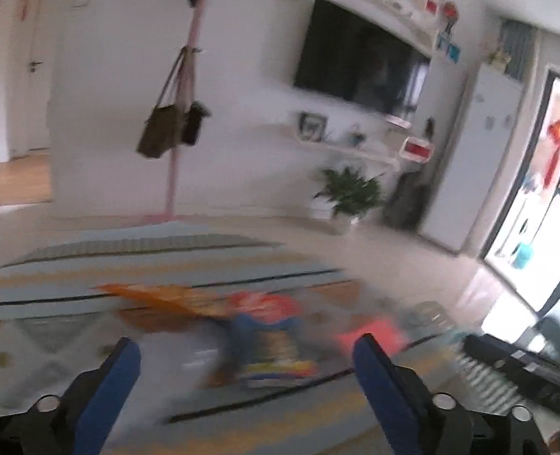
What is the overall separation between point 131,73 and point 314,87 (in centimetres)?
103.4

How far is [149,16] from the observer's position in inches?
45.86

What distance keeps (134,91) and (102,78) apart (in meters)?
0.189

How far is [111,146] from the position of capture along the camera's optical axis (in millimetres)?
1433

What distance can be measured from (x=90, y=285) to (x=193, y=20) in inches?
52.93

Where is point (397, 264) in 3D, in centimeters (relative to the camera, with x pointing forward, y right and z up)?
(204.0, 82.7, -24.4)

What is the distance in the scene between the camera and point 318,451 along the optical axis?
0.178 meters

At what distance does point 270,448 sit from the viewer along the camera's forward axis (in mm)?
172

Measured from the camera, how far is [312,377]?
0.779 feet

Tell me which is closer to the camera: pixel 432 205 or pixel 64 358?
pixel 64 358

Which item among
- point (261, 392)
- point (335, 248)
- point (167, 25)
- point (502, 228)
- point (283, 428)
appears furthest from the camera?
point (502, 228)

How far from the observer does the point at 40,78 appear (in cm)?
194.1

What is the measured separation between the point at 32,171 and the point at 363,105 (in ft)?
8.589

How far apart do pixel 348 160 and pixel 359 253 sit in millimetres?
668

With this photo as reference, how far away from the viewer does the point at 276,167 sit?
6.368 feet

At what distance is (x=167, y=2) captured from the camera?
1160mm

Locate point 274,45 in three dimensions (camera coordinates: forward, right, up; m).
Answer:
(1.521, -0.003, 1.030)

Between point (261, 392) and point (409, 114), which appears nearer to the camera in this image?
point (261, 392)

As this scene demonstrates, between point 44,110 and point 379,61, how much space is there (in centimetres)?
286.7

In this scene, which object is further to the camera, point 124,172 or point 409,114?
point 409,114

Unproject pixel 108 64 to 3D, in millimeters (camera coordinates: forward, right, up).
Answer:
(1211, -826, 852)

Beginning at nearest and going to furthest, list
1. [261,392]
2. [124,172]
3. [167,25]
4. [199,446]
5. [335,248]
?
[199,446] → [261,392] → [167,25] → [124,172] → [335,248]

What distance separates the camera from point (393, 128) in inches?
85.53
